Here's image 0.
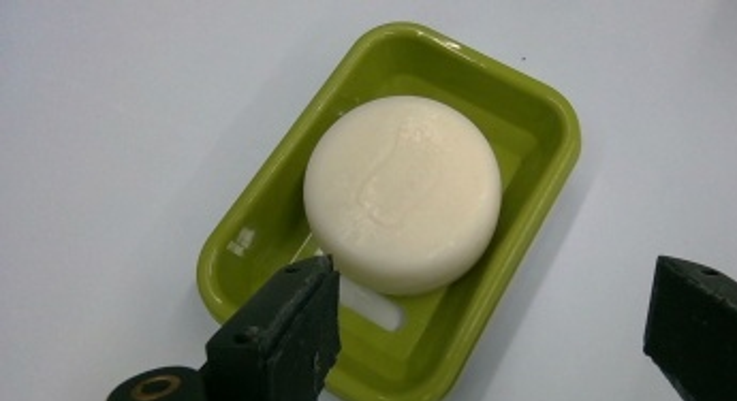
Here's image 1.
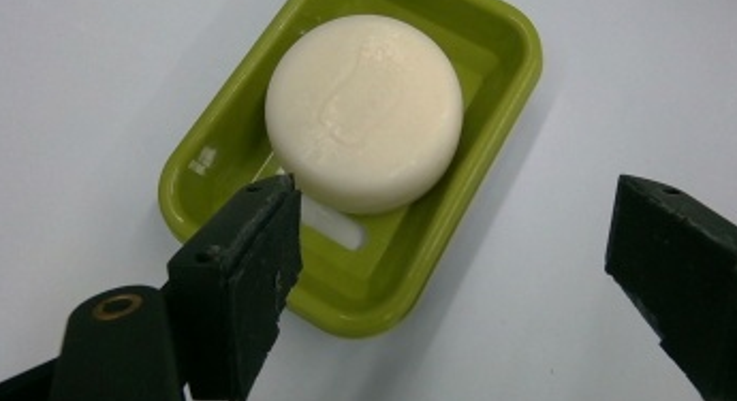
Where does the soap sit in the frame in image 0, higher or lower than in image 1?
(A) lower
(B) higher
A
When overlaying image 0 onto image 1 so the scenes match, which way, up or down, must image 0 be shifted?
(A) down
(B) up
B
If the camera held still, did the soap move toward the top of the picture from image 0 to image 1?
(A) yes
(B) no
A
